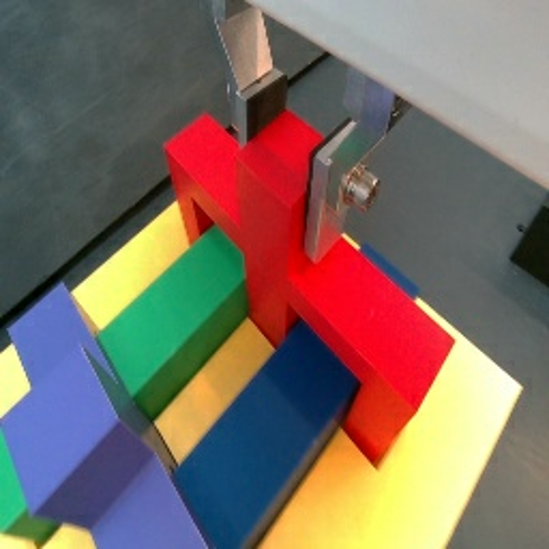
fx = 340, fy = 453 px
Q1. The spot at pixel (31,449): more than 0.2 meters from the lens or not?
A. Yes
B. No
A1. B.

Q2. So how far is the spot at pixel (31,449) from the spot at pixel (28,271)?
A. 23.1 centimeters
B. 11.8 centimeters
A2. A.

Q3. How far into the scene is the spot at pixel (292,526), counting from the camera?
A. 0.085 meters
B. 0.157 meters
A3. B.

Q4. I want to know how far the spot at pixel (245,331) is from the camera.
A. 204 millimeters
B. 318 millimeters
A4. A.

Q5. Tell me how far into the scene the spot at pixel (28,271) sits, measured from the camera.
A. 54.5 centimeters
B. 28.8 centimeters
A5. B.

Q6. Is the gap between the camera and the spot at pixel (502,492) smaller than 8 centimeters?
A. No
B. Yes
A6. A.

